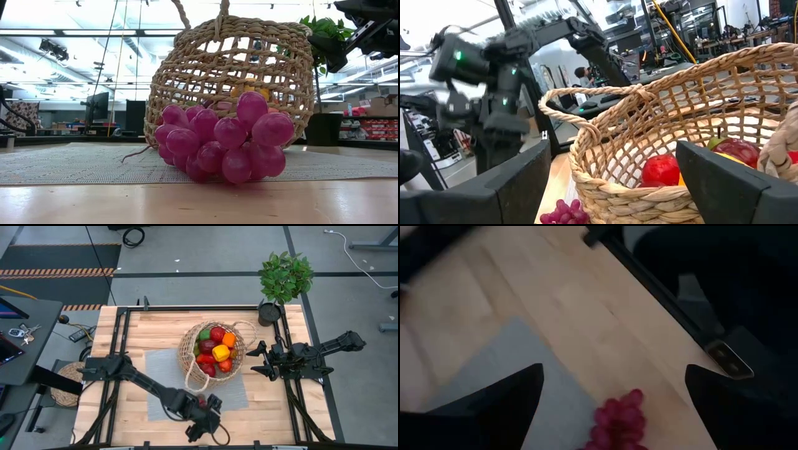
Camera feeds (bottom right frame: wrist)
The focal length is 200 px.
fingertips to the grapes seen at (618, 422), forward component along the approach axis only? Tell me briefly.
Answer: 8.2 cm.
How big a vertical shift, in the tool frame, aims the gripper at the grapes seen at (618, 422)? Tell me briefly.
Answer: Estimate: 10.6 cm down.
